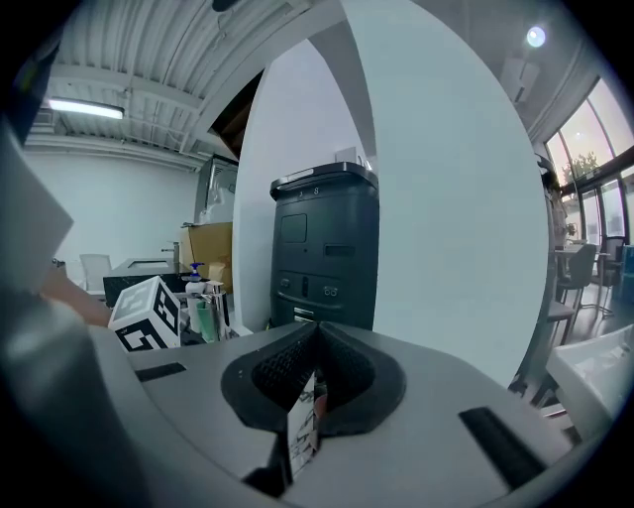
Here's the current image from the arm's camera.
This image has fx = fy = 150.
**0.6 meters — is the surface at [289, 131] closer than that to the camera?**
no

**At what distance from the camera does the black machine at [326, 249] appear? Report lengths in meters. Digits only.**
0.578

**how far between the black machine at [326, 249] and the surface at [189, 313]
Report lengths in meters. Digits only.**
0.504

